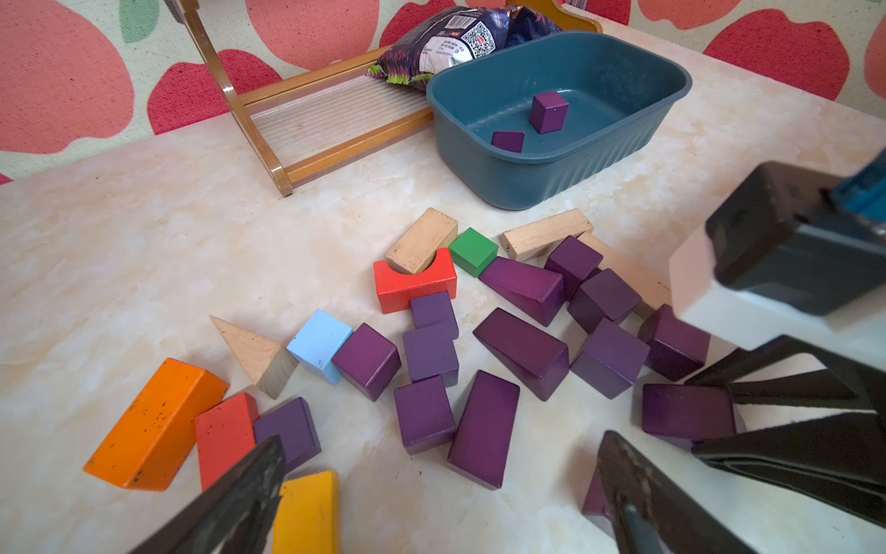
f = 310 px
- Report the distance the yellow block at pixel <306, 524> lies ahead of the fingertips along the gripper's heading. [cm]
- I'd say 2.2 cm.
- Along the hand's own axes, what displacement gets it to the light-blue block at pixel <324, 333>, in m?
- Measured from the fingertips in the end effector's frame, the light-blue block at pixel <324, 333> lies 0.071 m left, 0.034 m down and 0.096 m forward.
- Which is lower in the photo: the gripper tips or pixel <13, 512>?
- In the photo, pixel <13, 512> appears lower than the gripper tips.
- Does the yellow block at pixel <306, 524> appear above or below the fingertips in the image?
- The yellow block at pixel <306, 524> appears below the fingertips in the image.
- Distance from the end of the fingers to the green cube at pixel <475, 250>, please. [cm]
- Close to 17.0 cm.
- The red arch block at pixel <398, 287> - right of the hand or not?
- No
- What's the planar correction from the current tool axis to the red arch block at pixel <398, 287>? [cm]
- To line the gripper up with the red arch block at pixel <398, 287> in its own frame, it should move 2.7 cm left and 2.0 cm down.
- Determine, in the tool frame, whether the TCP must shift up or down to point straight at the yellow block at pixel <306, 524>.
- To aim directly at the yellow block at pixel <306, 524>, the end effector must shift, in its own frame, down.
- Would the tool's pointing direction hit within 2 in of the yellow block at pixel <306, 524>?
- No
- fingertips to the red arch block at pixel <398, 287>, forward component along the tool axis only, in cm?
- The red arch block at pixel <398, 287> is 12.7 cm ahead.
